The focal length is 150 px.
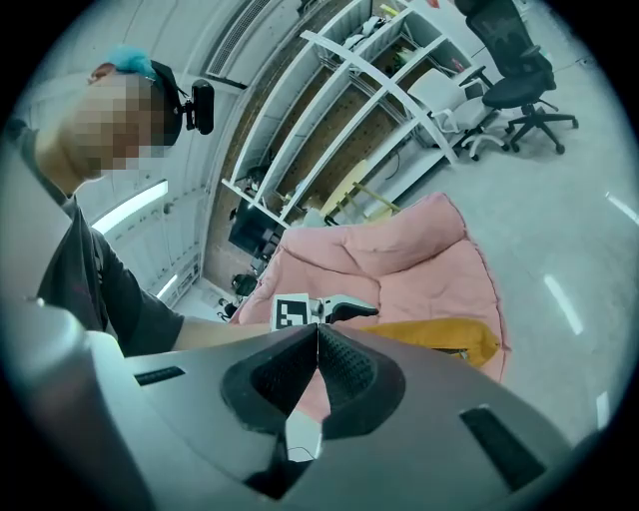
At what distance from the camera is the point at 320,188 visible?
2226 mm

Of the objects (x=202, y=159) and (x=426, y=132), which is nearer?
(x=426, y=132)

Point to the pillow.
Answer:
[438, 334]

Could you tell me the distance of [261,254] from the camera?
2.866m

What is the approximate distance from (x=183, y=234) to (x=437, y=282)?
4353 mm

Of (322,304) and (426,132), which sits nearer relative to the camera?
(322,304)

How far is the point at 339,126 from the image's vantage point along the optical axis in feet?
5.371

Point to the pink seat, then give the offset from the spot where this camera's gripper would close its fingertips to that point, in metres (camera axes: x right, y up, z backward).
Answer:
(400, 249), offset (0.270, 0.066, -0.343)

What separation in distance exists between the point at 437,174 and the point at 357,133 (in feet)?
3.726

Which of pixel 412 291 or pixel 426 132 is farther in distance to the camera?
pixel 426 132

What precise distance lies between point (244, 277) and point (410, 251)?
276.4 cm

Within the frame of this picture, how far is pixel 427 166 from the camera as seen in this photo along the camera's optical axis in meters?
1.249

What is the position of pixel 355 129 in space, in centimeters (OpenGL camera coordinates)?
(48.6, 164.5, -163.3)

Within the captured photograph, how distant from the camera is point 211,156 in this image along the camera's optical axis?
2147mm

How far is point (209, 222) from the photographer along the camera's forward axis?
304.7 centimetres

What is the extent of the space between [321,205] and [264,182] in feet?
2.683

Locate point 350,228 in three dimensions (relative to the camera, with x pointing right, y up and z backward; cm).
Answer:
(12.9, 10.3, -60.2)

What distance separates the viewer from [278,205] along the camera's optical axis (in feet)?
8.027

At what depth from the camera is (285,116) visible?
5.235 feet
